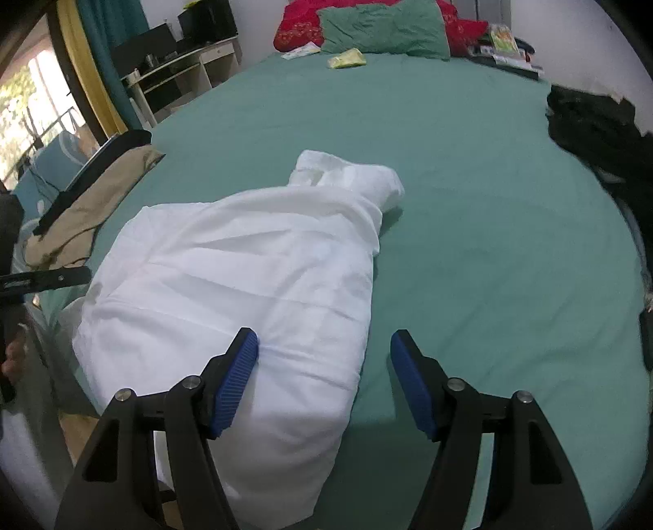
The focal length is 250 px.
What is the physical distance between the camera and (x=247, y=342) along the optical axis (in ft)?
0.35

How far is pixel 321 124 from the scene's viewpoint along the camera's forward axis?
0.32m

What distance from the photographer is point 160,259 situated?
0.534ft

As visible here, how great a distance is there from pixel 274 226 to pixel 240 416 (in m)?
0.11

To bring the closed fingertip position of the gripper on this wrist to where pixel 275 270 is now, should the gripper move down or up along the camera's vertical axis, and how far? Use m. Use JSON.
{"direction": "up", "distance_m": 0.036}

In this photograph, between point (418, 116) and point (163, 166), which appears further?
point (163, 166)

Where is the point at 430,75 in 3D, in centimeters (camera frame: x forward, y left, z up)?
(46.4, -27.2, 50.4)

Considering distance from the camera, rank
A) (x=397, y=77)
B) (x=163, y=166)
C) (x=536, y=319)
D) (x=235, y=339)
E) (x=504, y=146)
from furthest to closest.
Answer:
(x=397, y=77), (x=163, y=166), (x=504, y=146), (x=536, y=319), (x=235, y=339)

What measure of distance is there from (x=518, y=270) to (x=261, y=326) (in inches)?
7.21

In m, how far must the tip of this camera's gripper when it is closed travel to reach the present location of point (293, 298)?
0.03

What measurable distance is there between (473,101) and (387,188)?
15.61 inches

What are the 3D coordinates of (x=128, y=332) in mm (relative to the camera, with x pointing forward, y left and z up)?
(127, 132, -42)

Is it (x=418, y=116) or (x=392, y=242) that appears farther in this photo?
(x=418, y=116)

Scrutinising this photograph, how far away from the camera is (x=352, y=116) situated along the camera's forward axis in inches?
12.80

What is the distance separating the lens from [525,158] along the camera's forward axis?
0.23 metres

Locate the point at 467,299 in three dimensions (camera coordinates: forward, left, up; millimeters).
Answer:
(147, -94, -20)

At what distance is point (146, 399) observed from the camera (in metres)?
0.07

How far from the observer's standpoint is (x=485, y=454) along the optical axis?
9.0 cm

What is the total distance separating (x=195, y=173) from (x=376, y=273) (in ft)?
0.97

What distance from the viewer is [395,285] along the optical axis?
16.3cm

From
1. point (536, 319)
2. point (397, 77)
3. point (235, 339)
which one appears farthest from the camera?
point (397, 77)

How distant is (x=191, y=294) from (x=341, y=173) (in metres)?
0.13

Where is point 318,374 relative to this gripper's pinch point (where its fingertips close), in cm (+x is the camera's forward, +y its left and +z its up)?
(-2.1, 0.4, -1.1)

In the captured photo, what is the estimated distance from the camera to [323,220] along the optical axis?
0.510ft

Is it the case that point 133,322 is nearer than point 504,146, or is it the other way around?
point 133,322

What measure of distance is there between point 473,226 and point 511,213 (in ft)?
0.17

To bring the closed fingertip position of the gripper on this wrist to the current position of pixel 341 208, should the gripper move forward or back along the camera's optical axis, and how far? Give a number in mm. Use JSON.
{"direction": "forward", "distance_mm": 26}
